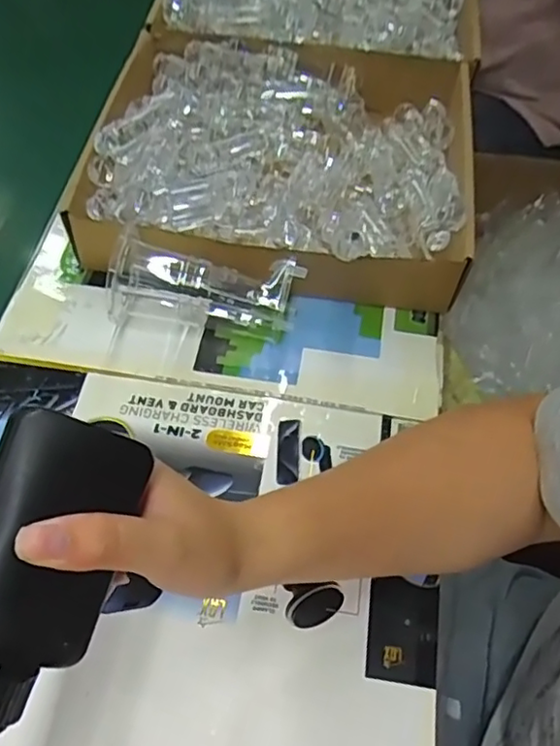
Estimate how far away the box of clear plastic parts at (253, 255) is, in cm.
54.4
